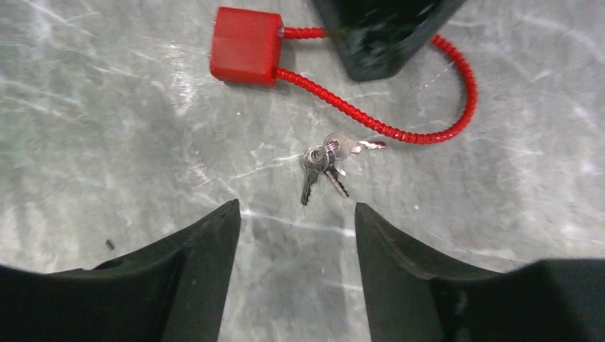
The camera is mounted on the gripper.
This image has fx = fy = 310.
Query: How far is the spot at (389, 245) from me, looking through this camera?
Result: approx. 90 mm
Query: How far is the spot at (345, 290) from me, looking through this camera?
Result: approx. 174 mm
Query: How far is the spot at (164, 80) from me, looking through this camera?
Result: approx. 166 mm
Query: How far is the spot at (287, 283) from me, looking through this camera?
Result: approx. 173 mm
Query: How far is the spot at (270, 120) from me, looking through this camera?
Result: approx. 168 mm
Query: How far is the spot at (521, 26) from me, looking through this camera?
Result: approx. 167 mm
